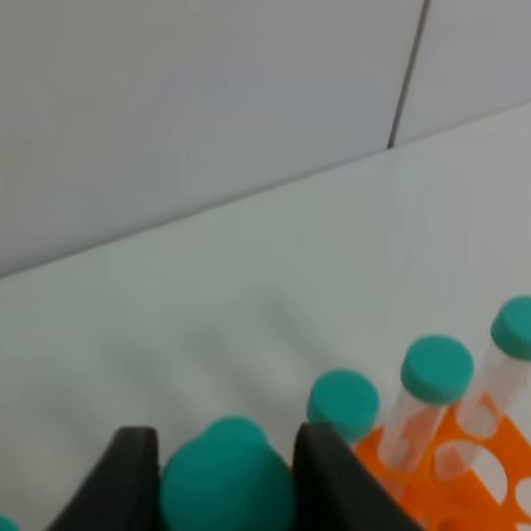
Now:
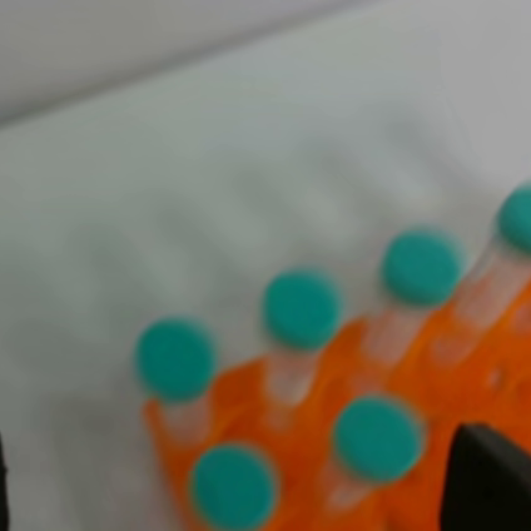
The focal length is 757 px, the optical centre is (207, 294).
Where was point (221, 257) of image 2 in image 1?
[96, 437]
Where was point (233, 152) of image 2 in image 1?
[117, 335]
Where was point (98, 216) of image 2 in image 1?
out of view
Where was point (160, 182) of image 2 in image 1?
[44, 364]
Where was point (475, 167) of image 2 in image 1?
[342, 350]
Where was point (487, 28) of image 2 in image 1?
[355, 226]
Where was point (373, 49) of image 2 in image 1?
[252, 244]
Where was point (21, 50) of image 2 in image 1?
out of view
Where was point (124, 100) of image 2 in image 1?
[18, 288]
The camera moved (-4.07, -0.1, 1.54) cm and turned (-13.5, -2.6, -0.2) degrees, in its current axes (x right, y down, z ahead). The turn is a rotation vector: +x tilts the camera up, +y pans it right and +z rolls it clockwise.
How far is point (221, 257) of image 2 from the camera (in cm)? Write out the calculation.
In image 1: (96, 437)
Lens distortion: small
With the camera's turn undone = (96, 437) rotated by (13.5, 2.6, 0.2) degrees = (132, 256)
Disparity in x = 132 - 221 = -89 px
Pixels from centre = 132 - 207 = -75 px
Depth = (focal length * move right - pixels from centre * move ahead) / disparity = (757 * (-4.07) - (-75) * 1.54) / (-89) = (-3080.99 - (-115.5)) / (-89) = -2965.49 / (-89) = 33.3 cm
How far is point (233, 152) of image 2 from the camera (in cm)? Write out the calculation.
In image 1: (117, 335)
Lens distortion: small
With the camera's turn undone = (117, 335) rotated by (13.5, 2.6, 0.2) degrees = (151, 155)
Disparity in x = 151 - 233 = -82 px
Pixels from centre = 151 - 207 = -56 px
Depth = (focal length * move right - pixels from centre * move ahead) / disparity = (757 * (-4.07) - (-56) * 1.54) / (-82) = (-3080.99 - (-86.24)) / (-82) = -2994.75 / (-82) = 36.5 cm
